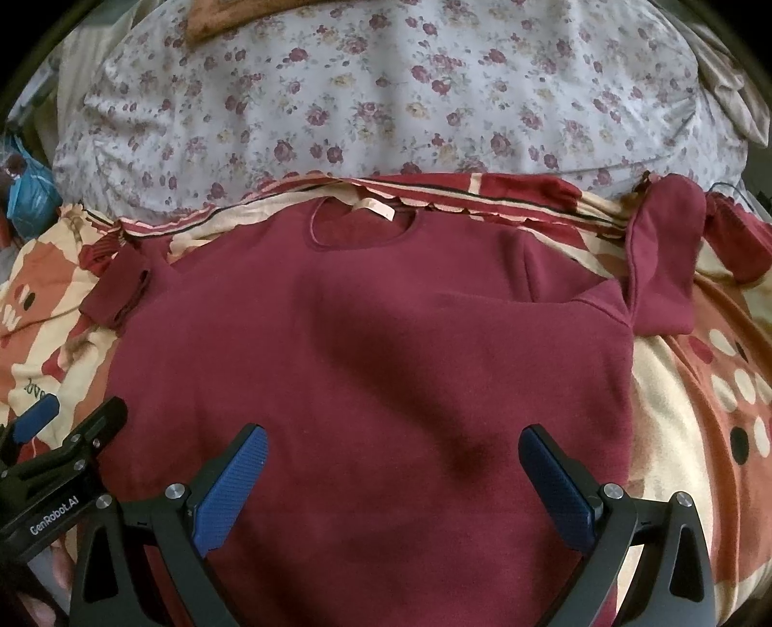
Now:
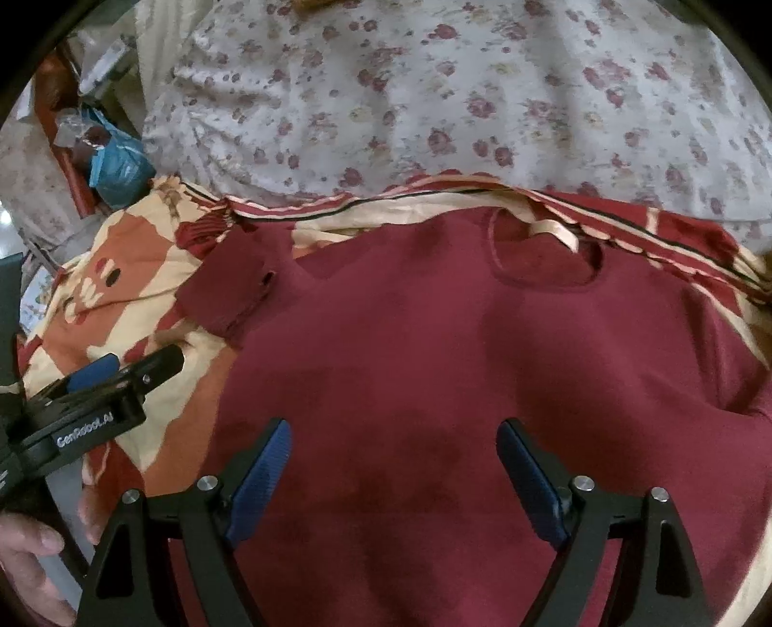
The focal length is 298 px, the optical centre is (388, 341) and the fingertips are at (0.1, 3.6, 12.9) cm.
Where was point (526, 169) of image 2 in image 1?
[354, 162]
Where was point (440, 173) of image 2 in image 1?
[284, 177]
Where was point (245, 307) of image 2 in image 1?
[128, 301]
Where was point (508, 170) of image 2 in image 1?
[339, 165]
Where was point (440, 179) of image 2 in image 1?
[283, 182]
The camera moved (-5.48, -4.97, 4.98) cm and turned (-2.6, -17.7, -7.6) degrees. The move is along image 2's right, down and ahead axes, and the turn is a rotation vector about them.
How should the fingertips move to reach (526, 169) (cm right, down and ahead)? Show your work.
Same point in image 1: (354, 162)
Lens distortion: too large to triangulate
Estimated depth: about 23.3 cm
Right of the camera: about 13.4 cm
Down from the camera: about -16.8 cm
From the fingertips = (right, down, depth) - fingertips = (13.4, -16.8, 23.3) - (0.1, 3.6, 12.9) = (13.3, -20.4, 10.4) cm
Would the fingertips close on that exact spot? no
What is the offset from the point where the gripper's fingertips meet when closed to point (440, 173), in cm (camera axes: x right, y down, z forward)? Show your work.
Same point in image 1: (284, 177)
Lens distortion: too large to triangulate
Estimated depth: about 26.7 cm
Right of the camera: about 5.3 cm
Down from the camera: about -17.2 cm
From the fingertips = (right, down, depth) - fingertips = (5.3, -17.2, 26.7) - (0.1, 3.6, 12.9) = (5.2, -20.8, 13.8) cm
Would the fingertips close on that exact spot? no
